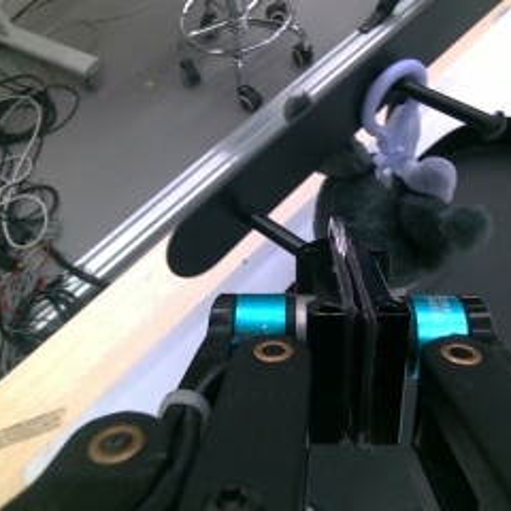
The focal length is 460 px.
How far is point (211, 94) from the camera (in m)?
1.313
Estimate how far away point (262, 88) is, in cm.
130.1
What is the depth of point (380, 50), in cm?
14.4
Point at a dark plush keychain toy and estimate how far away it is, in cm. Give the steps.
Pixel: (386, 190)
Edge pixels: (316, 213), (441, 158)
Size in pixels = √((441 - 316)² + (213 - 158)²) = 137 px
True size ≈ 5.9 cm
Depth = focal length × true size / size in pixels = 460 × 5.9 / 137 = 19.8 cm
